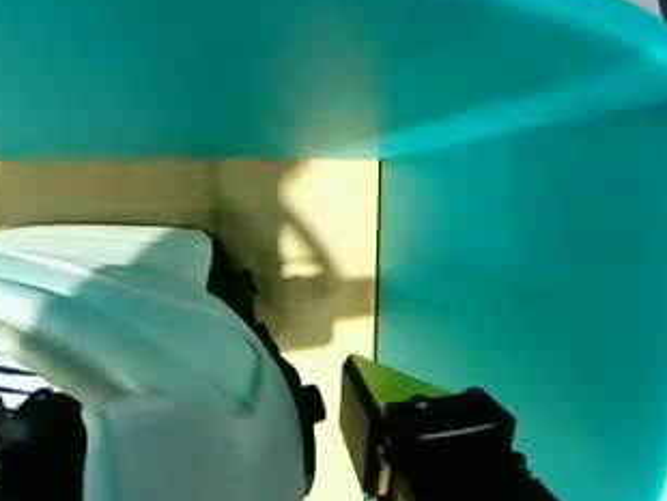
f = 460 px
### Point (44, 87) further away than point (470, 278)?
No.

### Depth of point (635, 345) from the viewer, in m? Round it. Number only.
0.07

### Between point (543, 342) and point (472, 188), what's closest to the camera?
point (543, 342)

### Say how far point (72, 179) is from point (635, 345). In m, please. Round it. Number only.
0.17

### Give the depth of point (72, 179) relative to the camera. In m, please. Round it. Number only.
0.14

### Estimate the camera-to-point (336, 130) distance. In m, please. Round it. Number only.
0.11

